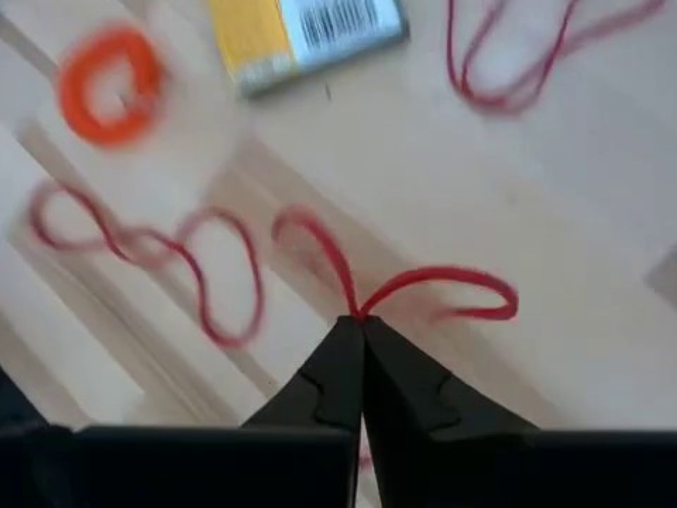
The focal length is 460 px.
Can you tell how far the orange coil at <110, 86> is from the camera? -> ~210 millimetres
Report the depth value at the surface at <158, 174>. -> ~207 millimetres
Could you estimate how far the surface at <676, 112> is from the camera? -> ~161 millimetres
What distance is the surface at <491, 304> from the camera at? -> ~176 millimetres
